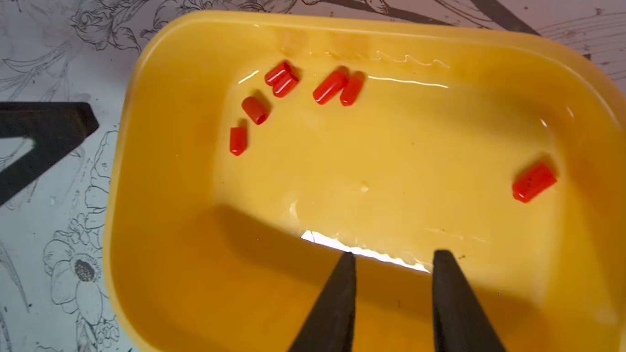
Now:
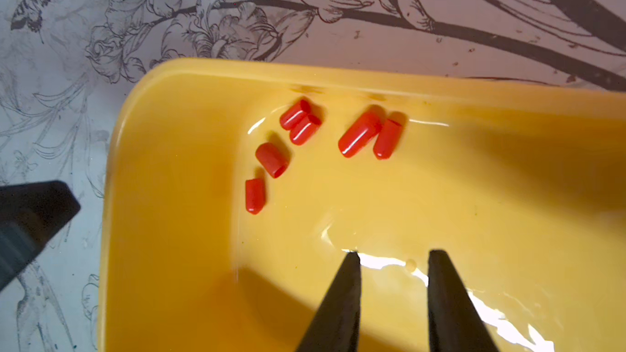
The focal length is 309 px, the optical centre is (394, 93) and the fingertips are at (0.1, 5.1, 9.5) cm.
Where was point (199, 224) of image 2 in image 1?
[189, 160]
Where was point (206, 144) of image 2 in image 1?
[202, 94]
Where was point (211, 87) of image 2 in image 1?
[219, 40]
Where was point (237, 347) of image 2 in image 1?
[214, 264]
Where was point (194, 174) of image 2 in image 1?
[190, 116]
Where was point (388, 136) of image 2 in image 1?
[351, 88]
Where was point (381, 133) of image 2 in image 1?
[346, 86]
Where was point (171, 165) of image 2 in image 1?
[174, 104]
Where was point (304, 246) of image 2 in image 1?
[277, 181]
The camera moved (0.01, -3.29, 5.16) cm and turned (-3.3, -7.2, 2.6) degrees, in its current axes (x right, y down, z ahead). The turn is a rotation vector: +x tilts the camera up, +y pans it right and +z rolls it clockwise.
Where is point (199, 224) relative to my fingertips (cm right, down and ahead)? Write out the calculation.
In image 1: (189, 160)
Lens distortion: small
Without the rotation = (189, 160) rotated by (3.3, 7.2, -2.6) degrees = (245, 145)
Disparity in y = 145 − 224 = -79 px
Pixels from centre = 145 − 93 = 52 px
Depth = (focal length × move down − pixels from centre × move ahead) ÷ disparity = (309 × (-3.29) − 52 × 5.16) ÷ (-79) = (-1016.61 − 268.32) ÷ (-79) = -1284.93 ÷ (-79) = 16.3 cm
Right of the camera ≈ -10.3 cm
Down from the camera ≈ 6.4 cm
Offset = (right, down, depth) − fingertips = (-10.3, 6.4, 16.3) − (0.1, 5.1, 9.5) = (-10.4, 1.3, 6.8) cm
Would closing now pinch that exact spot? no
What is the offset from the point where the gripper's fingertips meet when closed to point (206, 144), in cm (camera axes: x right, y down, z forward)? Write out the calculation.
In image 1: (202, 94)
Lens distortion: small
Without the rotation = (202, 94) rotated by (3.3, 7.2, -2.6) degrees = (252, 84)
Disparity in y = 84 − 144 = -60 px
Pixels from centre = 84 − 93 = -9 px
Depth = (focal length × move down − pixels from centre × move ahead) ÷ disparity = (309 × (-3.29) − (-9) × 5.16) ÷ (-60) = (-1016.61 − (-46.44)) ÷ (-60) = -970.17 ÷ (-60) = 16.2 cm
Right of the camera ≈ -9.9 cm
Down from the camera ≈ 2.5 cm
Offset = (right, down, depth) − fingertips = (-9.9, 2.5, 16.2) − (0.1, 5.1, 9.5) = (-10.0, -2.6, 6.7) cm
Would closing now pinch that exact spot? no
